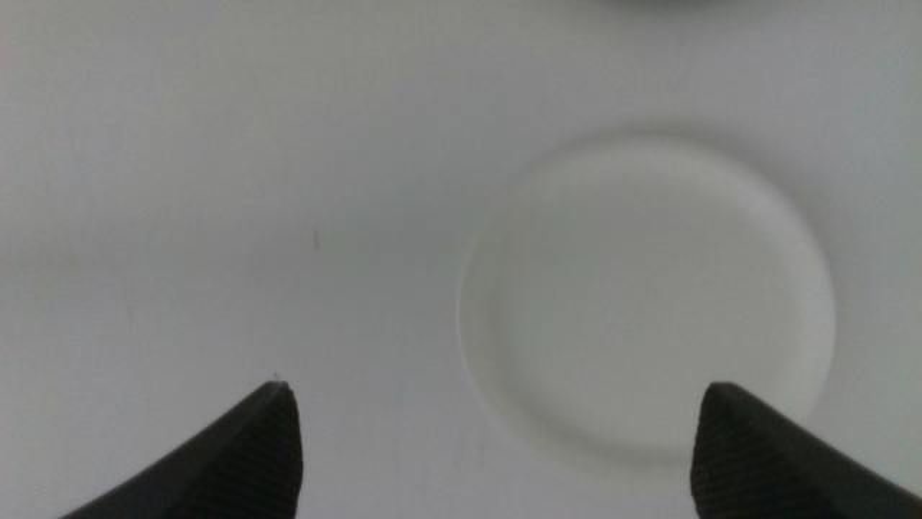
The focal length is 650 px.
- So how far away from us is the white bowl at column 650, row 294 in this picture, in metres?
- The white bowl at column 650, row 294 sits about 0.338m away.
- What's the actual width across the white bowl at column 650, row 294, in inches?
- It's about 7.4in across.
